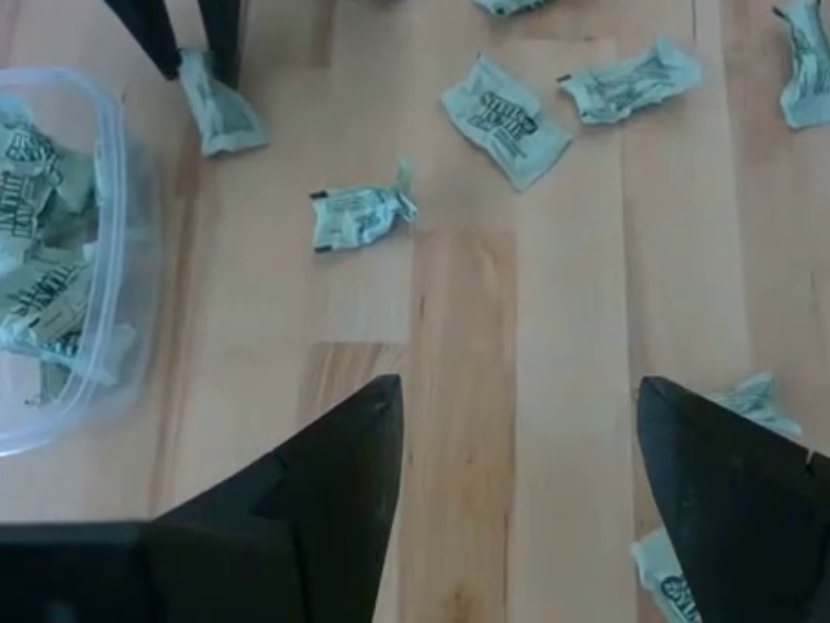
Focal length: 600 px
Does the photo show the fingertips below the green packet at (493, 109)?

yes

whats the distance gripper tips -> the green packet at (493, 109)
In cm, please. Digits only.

17.7

